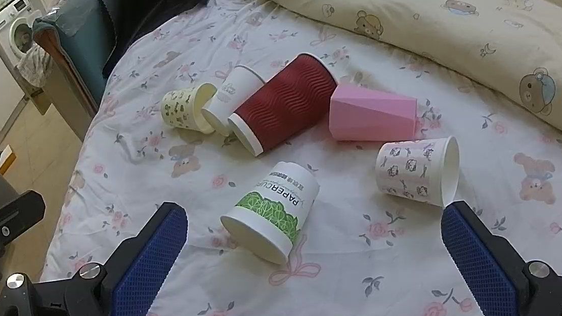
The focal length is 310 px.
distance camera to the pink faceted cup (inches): 13.4
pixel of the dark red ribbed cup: (284,104)
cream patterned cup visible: 1
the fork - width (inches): not visible
